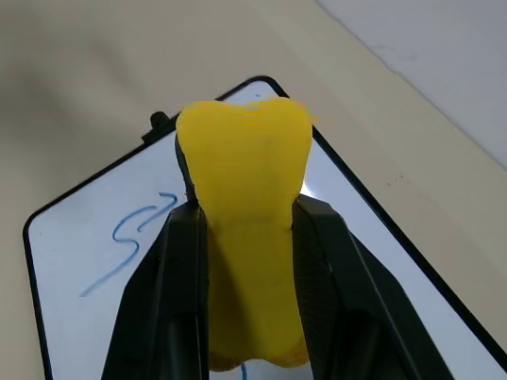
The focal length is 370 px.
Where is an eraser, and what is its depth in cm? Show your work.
Position in the image: (245, 205)
Edge pixels: (242, 104), (255, 359)
Span in the image = √((255 - 242)² + (359 - 104)²) = 255 px
Actual span ≈ 6.5 cm
Distance = focal length × actual span / span in the image = 370 × 6.5 / 255 = 9.4 cm
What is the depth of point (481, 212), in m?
0.436
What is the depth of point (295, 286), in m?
0.092
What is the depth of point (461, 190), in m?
0.454
